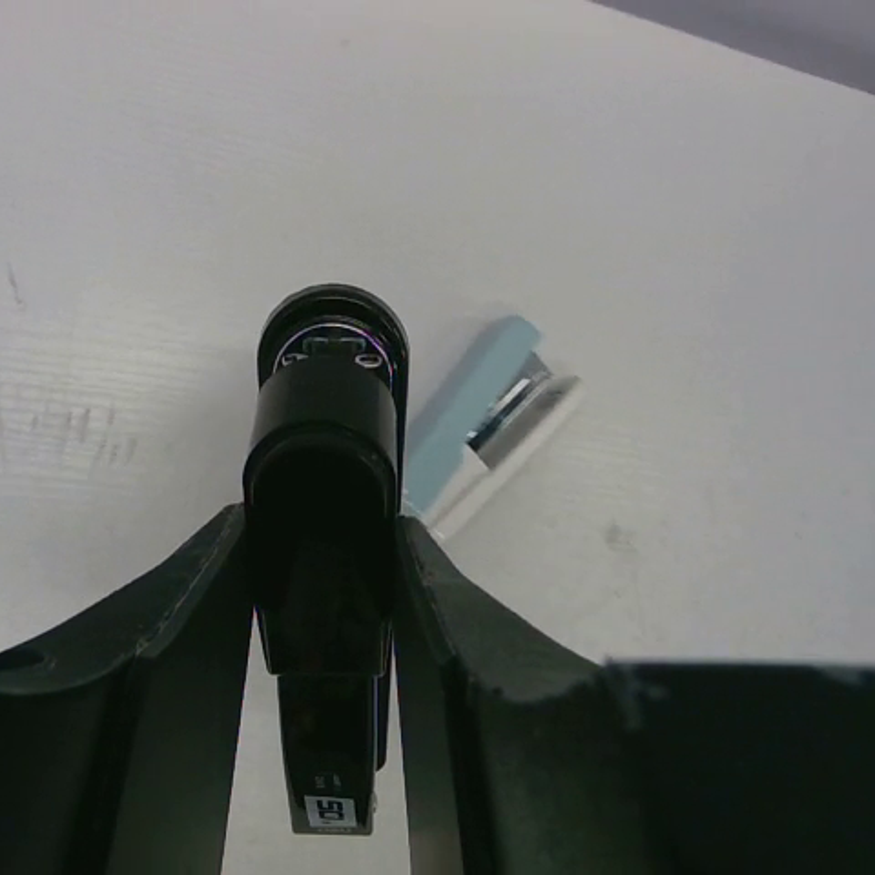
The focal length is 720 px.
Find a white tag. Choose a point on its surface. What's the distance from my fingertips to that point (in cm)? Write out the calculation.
Where the fingertips would meet: pixel (322, 528), depth ≈ 14.9 cm
White tag: pixel (327, 812), depth ≈ 19.4 cm
Forward = object depth - fingertip depth = 19.4 - 14.9 = 4.5 cm
Right of the fingertips ≈ 0.0 cm
Down from the fingertips ≈ 8.3 cm
Total distance = √(forward² + right² + down²) = √(4.5² + 0.0² + 8.3²) = 9.4 cm
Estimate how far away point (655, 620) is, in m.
0.354
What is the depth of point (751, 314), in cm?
36.6
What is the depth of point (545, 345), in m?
0.339
